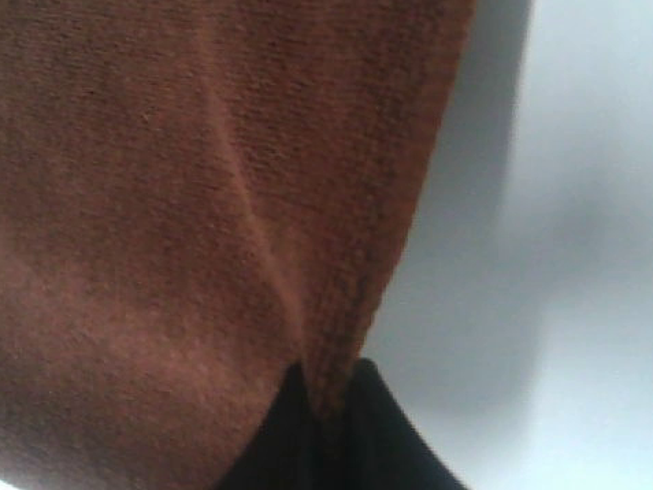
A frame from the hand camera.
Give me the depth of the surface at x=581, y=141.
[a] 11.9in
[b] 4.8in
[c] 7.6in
[b] 4.8in
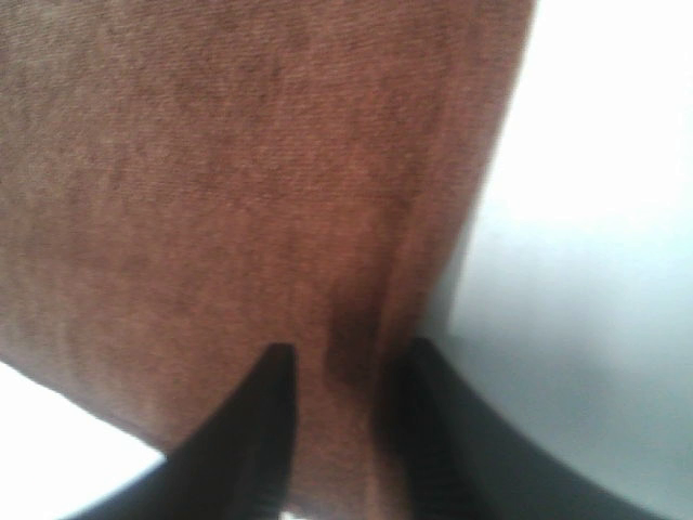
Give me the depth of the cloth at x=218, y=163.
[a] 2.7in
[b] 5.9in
[b] 5.9in
